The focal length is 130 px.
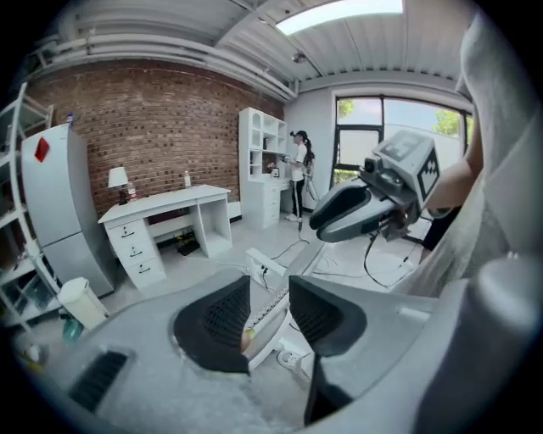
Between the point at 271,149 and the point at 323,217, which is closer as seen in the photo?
the point at 323,217

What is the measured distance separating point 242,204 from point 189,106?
1.739 metres

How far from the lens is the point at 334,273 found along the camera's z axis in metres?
1.144

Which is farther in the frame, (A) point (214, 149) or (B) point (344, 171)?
(B) point (344, 171)

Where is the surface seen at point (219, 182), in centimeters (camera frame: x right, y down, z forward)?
(-83.5, -50.0, 194.2)

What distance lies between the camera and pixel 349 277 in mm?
1075

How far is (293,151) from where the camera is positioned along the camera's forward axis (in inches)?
103.41

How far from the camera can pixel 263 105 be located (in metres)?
2.079

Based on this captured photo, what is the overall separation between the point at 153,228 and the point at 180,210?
16.35 inches

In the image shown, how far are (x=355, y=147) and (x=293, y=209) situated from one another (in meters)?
1.838

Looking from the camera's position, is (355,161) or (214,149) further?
(355,161)

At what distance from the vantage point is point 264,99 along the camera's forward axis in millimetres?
2041

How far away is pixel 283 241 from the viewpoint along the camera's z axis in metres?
1.751

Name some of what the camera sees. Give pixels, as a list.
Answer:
- chair [269,315]

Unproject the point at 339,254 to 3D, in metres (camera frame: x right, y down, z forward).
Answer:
(0.828, 0.499, 1.406)

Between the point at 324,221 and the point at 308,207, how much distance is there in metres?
2.768

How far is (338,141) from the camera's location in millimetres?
2273

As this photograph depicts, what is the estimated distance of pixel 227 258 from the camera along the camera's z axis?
137.9 centimetres
